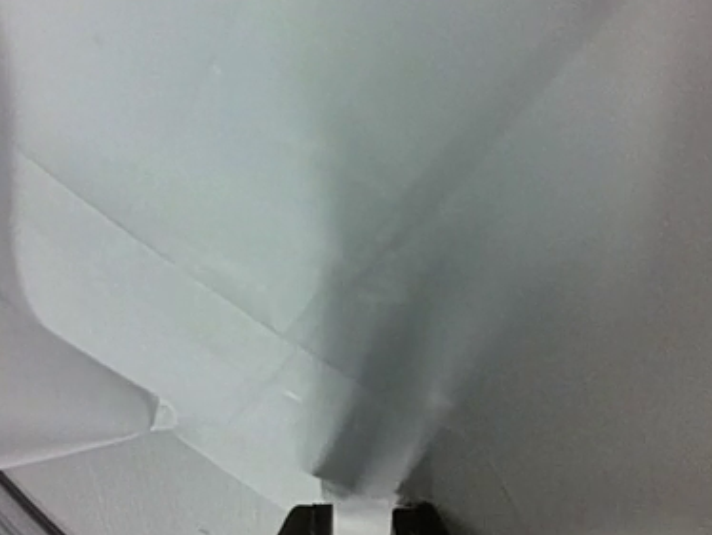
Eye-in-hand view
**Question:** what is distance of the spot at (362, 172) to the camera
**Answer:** 78 millimeters

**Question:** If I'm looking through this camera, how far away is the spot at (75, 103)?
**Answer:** 105 millimeters

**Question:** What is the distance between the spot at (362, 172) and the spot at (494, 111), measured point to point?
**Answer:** 19 millimeters

